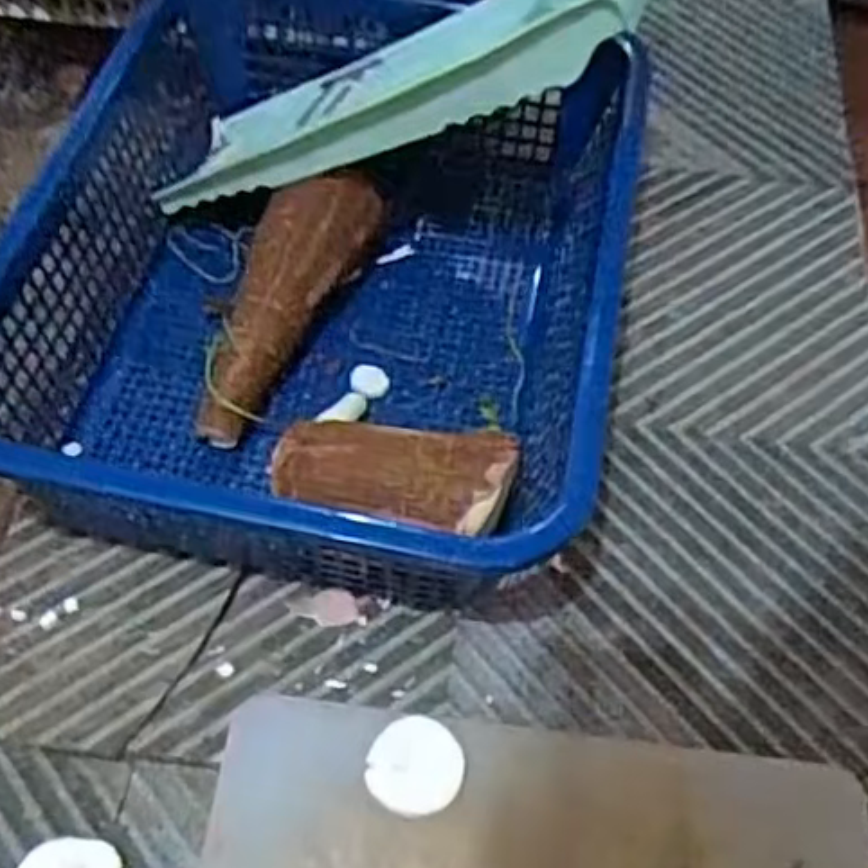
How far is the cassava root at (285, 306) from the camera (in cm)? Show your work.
Opposite edges: (365, 173), (195, 429)
Real size ≈ 14.9 cm
Size in the image = √((365 − 195)² + (429 − 173)²) = 307 px
Focal length ≈ 1020 px
Distance from the camera = focal length × real size ÷ size in the image = 1020 × 14.9 ÷ 307 = 49.5 cm
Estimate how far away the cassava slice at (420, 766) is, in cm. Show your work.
Opposite edges: (414, 714), (414, 818)
Real size ≈ 4.0 cm
Size in the image = 818 − 714 = 104 px
Distance from the camera = focal length × real size ÷ size in the image = 1020 × 4.0 ÷ 104 = 39.2 cm
